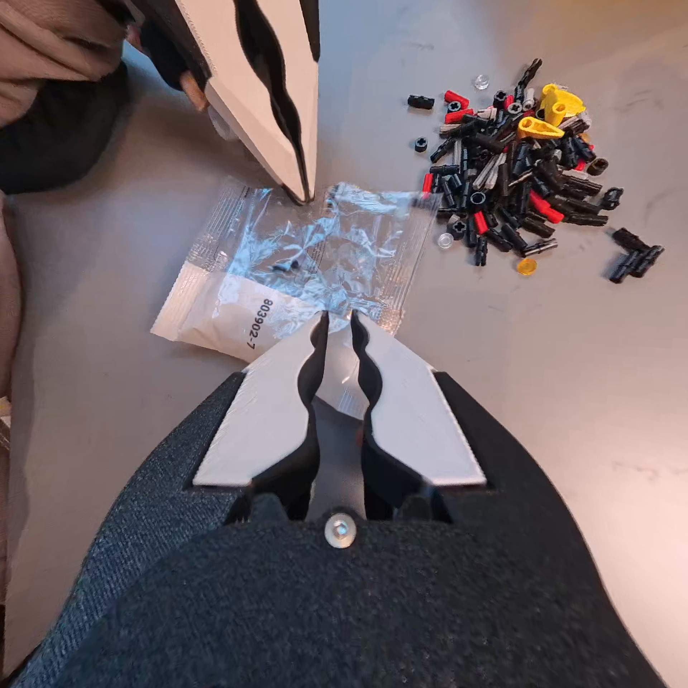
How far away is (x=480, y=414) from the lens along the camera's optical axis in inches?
3.15

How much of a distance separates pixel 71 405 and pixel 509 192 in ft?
0.976

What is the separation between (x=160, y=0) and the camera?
0.112 metres

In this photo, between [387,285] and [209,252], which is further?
[209,252]

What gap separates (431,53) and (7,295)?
334mm

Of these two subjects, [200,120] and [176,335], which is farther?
[200,120]

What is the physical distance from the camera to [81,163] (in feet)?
0.706

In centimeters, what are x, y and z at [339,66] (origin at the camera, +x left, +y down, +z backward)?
(0.3, -19.3, -20.1)

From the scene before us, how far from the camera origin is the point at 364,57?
0.199 metres

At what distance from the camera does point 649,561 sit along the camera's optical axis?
12.0 cm

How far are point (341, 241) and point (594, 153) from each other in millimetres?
145

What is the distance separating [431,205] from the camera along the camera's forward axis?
16.9cm

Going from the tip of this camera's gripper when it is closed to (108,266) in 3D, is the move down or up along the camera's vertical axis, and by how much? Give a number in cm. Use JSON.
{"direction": "up", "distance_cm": 4.2}

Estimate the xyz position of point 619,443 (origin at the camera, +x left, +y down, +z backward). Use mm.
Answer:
(-124, 45, -130)

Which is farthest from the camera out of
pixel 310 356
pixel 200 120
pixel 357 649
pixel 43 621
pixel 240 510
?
pixel 200 120

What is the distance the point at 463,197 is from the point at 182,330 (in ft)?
0.583

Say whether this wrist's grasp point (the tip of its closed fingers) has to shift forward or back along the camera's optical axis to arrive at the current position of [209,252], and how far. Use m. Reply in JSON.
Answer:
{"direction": "forward", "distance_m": 0.040}

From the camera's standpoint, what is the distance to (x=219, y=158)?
206 millimetres

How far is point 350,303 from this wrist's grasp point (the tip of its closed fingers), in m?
0.018

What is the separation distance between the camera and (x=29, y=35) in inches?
6.45

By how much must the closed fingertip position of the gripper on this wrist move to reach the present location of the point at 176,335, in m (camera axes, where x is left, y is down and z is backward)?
(0.101, 0.009, -0.021)

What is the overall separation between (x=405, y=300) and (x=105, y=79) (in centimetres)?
29.0

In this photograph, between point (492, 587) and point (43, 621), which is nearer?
point (492, 587)

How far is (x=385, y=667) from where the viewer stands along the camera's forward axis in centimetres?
3.8

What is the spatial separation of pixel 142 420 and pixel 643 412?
0.265 m

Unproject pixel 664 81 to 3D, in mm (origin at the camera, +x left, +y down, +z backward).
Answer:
(-174, -142, -156)

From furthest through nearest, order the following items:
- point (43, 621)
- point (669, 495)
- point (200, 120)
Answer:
point (200, 120) → point (43, 621) → point (669, 495)
